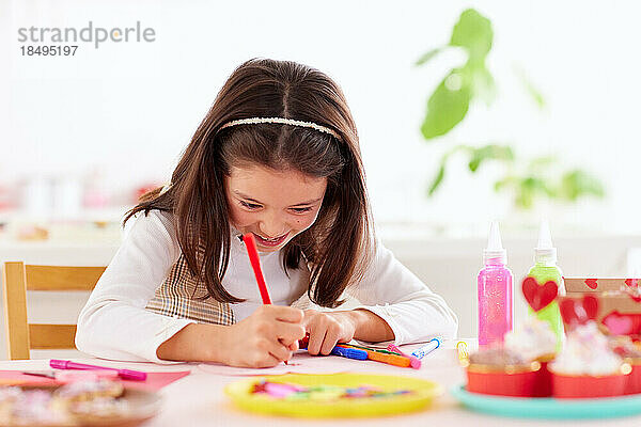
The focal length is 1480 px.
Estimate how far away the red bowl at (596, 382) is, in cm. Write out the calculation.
Edges: (552, 384), (628, 382)
True size parallel to the image plane: about 6.9 cm
Size in the image = sqrt((628 - 552)^2 + (384 - 382)^2) = 76 px
Depth = focal length * true size / size in the image = 1480 * 6.9 / 76 = 134.4 cm
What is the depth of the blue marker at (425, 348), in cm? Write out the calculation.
Edges: (413, 356), (441, 338)
True size parallel to the image plane: about 3.9 cm
Size in the image = sqrt((441 - 413)^2 + (356 - 338)^2) = 33 px
Depth = focal length * true size / size in the image = 1480 * 3.9 / 33 = 174.9 cm
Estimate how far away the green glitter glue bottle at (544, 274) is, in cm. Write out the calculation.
Edges: (542, 221), (558, 348)
True size parallel to the image plane: about 14.4 cm
Size in the image = sqrt((558 - 542)^2 + (348 - 221)^2) = 128 px
Depth = focal length * true size / size in the image = 1480 * 14.4 / 128 = 166.5 cm
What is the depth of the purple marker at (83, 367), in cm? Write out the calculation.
Edges: (49, 363), (147, 377)
True size parallel to the image plane: about 10.6 cm
Size in the image = sqrt((147 - 49)^2 + (377 - 363)^2) = 99 px
Depth = focal length * true size / size in the image = 1480 * 10.6 / 99 = 158.5 cm
